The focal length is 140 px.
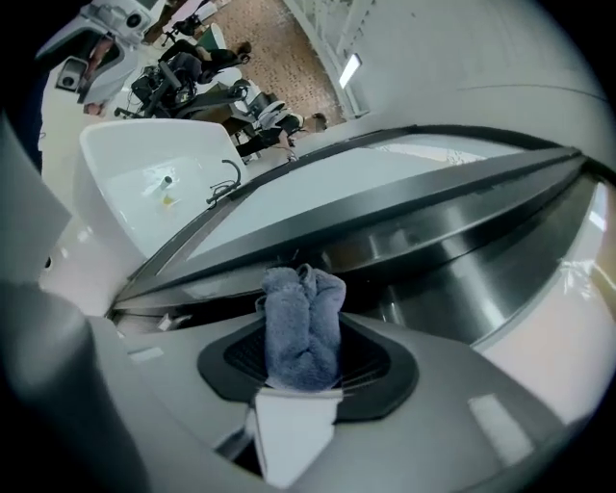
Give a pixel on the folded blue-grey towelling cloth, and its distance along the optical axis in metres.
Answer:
(303, 324), 0.082 metres

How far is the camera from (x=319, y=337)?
0.082 metres

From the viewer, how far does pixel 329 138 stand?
2.234 metres

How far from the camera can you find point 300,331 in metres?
0.080

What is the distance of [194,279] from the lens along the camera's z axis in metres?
0.196

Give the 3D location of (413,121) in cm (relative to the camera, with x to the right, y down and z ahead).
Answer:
(134.4, -152.7, 129.2)

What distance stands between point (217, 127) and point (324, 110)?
10.031ft

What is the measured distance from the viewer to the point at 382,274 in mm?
112

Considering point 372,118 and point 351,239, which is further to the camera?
point 372,118

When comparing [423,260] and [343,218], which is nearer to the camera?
[423,260]

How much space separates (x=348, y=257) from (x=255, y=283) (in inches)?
3.73

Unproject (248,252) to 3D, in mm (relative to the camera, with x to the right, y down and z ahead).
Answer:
(-71, 13, 168)

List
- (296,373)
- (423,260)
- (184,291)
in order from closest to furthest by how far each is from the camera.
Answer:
(296,373) < (423,260) < (184,291)

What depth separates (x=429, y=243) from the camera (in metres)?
0.097

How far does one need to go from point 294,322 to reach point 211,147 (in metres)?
1.857

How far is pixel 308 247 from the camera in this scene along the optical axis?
0.150m

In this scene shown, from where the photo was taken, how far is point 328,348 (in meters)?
0.080

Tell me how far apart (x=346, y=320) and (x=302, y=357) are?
37mm
